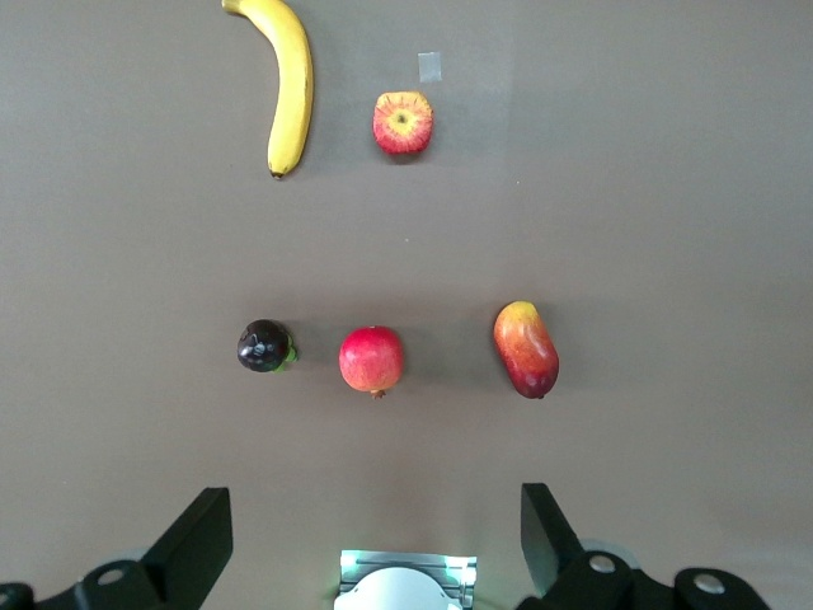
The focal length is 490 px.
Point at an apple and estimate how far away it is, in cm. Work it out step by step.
Location: (402, 117)
Edges: (402, 92), (402, 153)
Size in the image = 153 − 92 = 61 px
Physical size ≈ 6.0 cm
Distance from the camera = focal length × physical size ÷ size in the image = 490 × 6.0 ÷ 61 = 48.2 cm
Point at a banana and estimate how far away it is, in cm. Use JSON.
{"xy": [292, 134], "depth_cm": 53.4}
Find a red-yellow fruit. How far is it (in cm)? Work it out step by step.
Location: (526, 350)
Edges: (506, 306), (546, 393)
Size in the image = √((546 − 506)² + (393 − 306)²) = 96 px
Physical size ≈ 11.1 cm
Distance from the camera = focal length × physical size ÷ size in the image = 490 × 11.1 ÷ 96 = 56.7 cm
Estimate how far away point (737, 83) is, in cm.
53.7
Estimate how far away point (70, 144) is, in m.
0.568
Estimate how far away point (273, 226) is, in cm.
58.9
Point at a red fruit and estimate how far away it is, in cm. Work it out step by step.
Location: (371, 355)
Edges: (370, 327), (370, 393)
Size in the image = 393 − 327 = 66 px
Physical size ≈ 7.7 cm
Distance from the camera = focal length × physical size ÷ size in the image = 490 × 7.7 ÷ 66 = 57.2 cm
